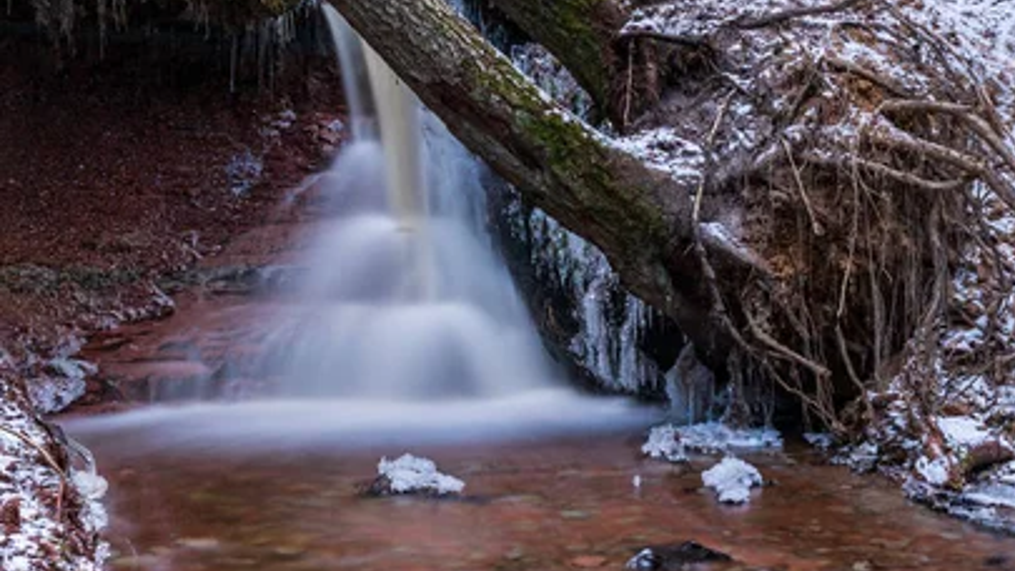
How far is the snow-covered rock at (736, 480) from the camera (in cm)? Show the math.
Edge pixels: (701, 480), (763, 480)
Physical span ≈ 26.5 cm
Span in the image = 763 − 701 = 62 px
Focal length ≈ 1090 px
Distance = focal length × physical span ÷ span in the image = 1090 × 26.5 ÷ 62 = 465.9 cm
